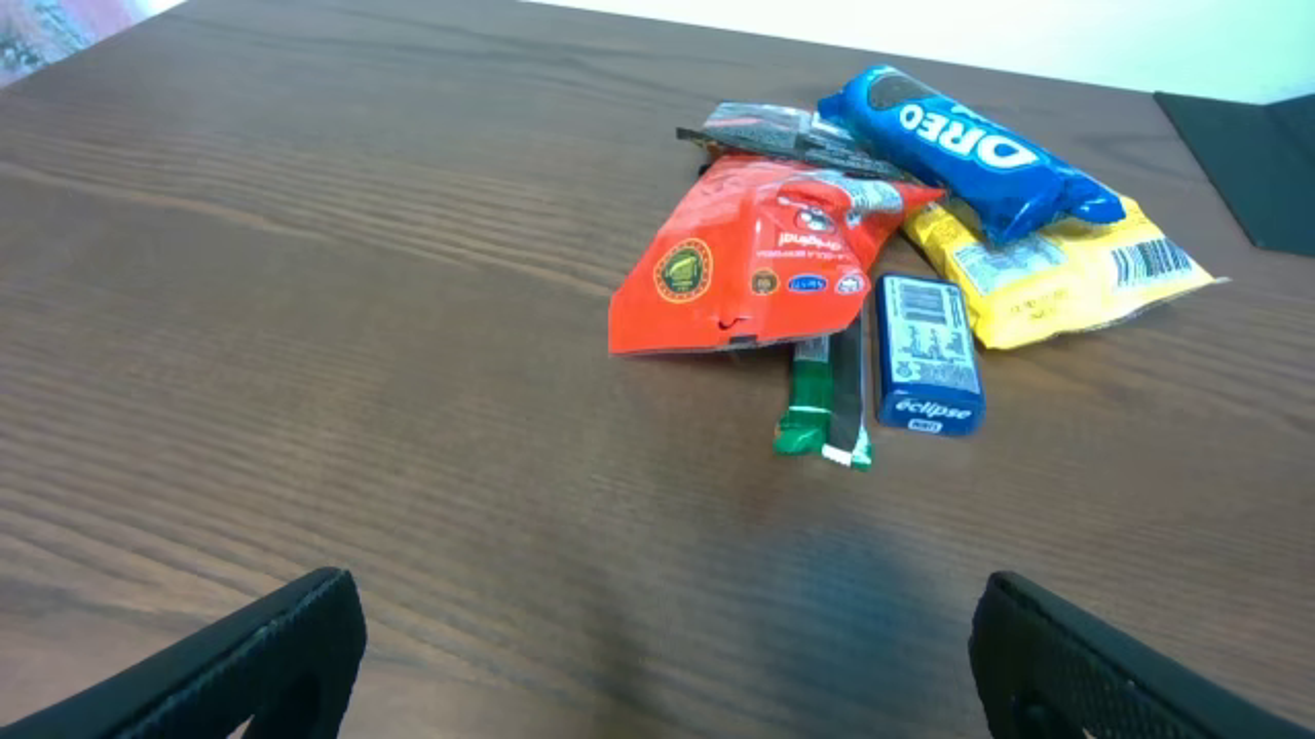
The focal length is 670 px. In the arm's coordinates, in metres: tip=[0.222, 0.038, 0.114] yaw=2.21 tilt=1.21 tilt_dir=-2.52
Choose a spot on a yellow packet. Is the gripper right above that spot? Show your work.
Yellow packet: pixel (1057, 284)
Going straight down, the gripper lands: below the image
Error right in the image ≈ 0.183 m
Error up in the image ≈ 0.192 m
Image right, in the arm's axes = (cos(yaw), sin(yaw)) = (cos(2.21), sin(2.21)) = (-0.597, 0.803)
Image up, in the arm's axes = (-sin(yaw), cos(yaw)) = (-0.803, -0.597)
Move = error right × image right + error up × image up = 0.183 × (-0.597, 0.803) + 0.192 × (-0.803, -0.597) = (-0.263, 0.032) m
New position = tip + move = (0.222, 0.038) + (-0.263, 0.032) = (-0.041, 0.070) m
Length of the move = √((-0.263)² + 0.032²) = 0.265 m
Lined up (within 0.02 m)? 0.265 ≥ 0.02, so no
